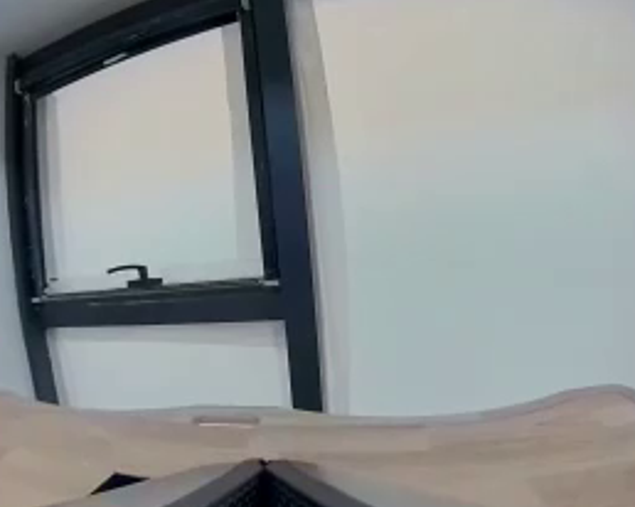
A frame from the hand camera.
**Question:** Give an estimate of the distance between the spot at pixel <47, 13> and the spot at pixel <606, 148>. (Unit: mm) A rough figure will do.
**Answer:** That's roughly 1488mm.

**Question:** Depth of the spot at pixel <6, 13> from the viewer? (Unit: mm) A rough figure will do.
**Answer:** The camera is 720mm from the spot at pixel <6, 13>.

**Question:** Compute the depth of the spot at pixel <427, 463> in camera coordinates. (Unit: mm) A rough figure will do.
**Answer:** Roughly 401mm from the viewpoint.

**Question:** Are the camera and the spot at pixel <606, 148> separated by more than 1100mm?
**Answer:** no

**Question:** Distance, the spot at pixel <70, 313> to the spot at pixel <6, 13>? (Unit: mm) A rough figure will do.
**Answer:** It's about 881mm.

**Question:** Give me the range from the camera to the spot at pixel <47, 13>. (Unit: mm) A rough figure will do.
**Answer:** Estimated at 784mm.

